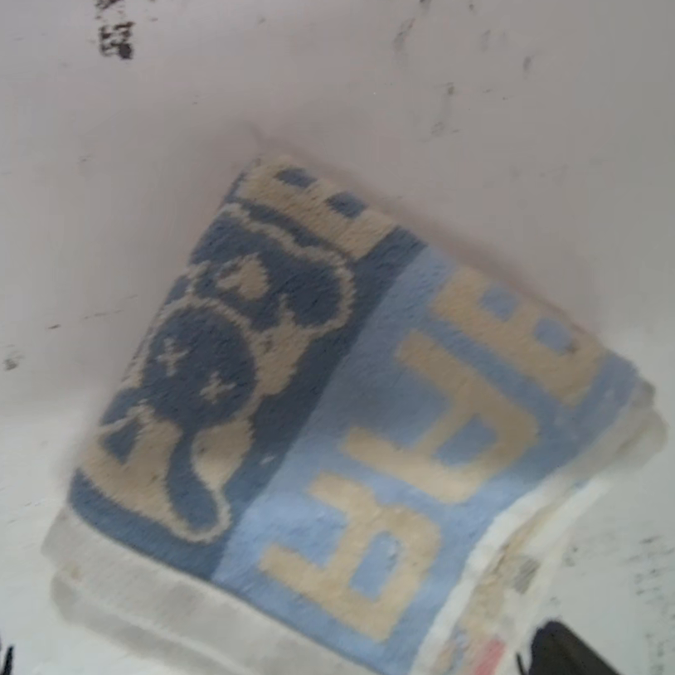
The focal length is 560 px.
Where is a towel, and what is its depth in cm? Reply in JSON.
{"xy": [366, 429], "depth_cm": 14.7}
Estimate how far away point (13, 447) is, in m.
0.174
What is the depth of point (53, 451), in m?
0.175
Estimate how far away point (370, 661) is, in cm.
15.2
